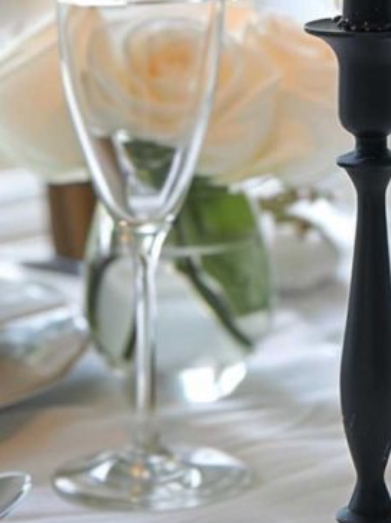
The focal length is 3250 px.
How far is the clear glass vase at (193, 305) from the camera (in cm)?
185.4
